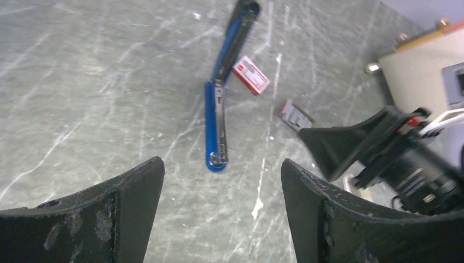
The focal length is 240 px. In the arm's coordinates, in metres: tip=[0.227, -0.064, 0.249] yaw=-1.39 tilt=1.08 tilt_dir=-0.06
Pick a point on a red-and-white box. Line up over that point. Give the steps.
Red-and-white box: pixel (245, 69)
Where the gripper would land: (164, 164)
Gap right in the image ≈ 0.132 m
Gap up in the image ≈ 0.171 m
Image right, in the arm's axes = (cos(yaw), sin(yaw)) = (cos(-1.39), sin(-1.39)) = (0.180, -0.984)
Image up, in the arm's axes = (-sin(yaw), cos(yaw)) = (0.984, 0.180)
Move = gap right * image right + gap up * image up = 0.132 * (0.180, -0.984) + 0.171 * (0.984, 0.180) = (0.192, -0.099) m
Target = tip + move = (0.227, -0.064) + (0.192, -0.099) = (0.419, -0.163) m
Length of the move = sqrt(0.192^2 + (-0.099)^2) = 0.216 m
Lined up already (within 0.02 m)? 0.216 >= 0.02, so no
